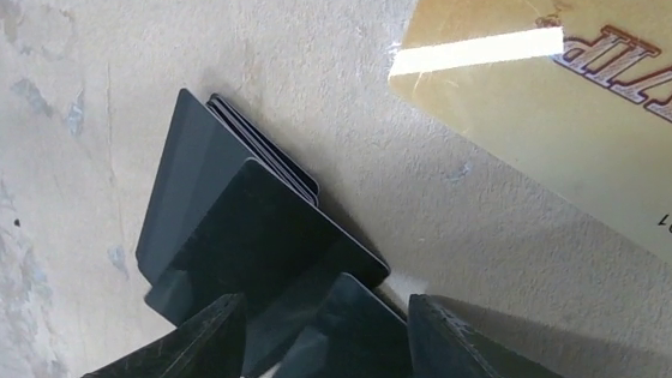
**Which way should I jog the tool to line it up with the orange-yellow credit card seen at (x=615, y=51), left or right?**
Right

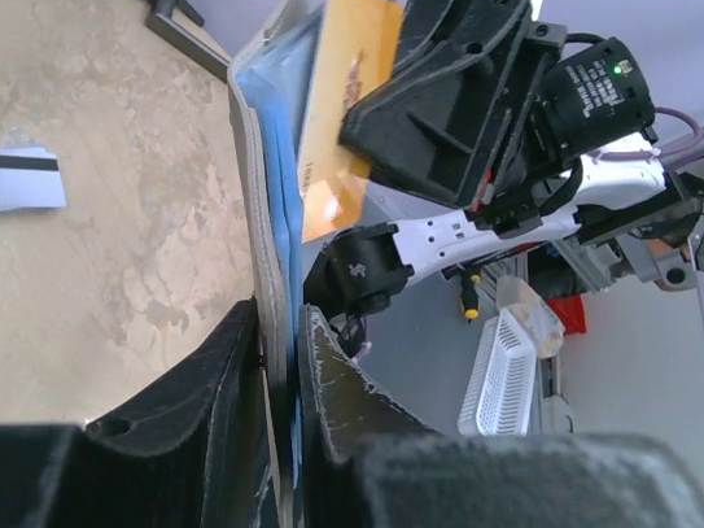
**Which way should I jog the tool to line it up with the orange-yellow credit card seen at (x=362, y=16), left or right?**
Right

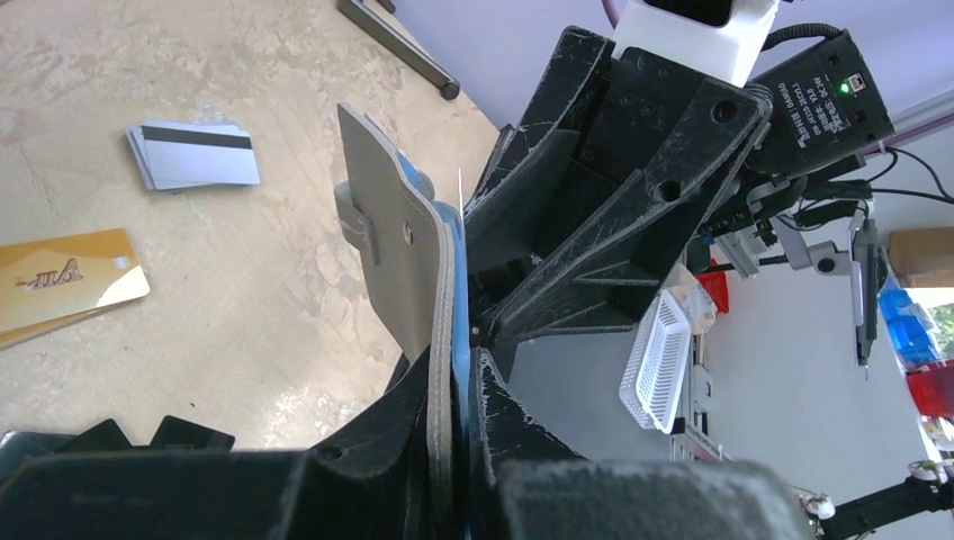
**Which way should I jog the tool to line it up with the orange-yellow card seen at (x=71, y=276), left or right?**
Left

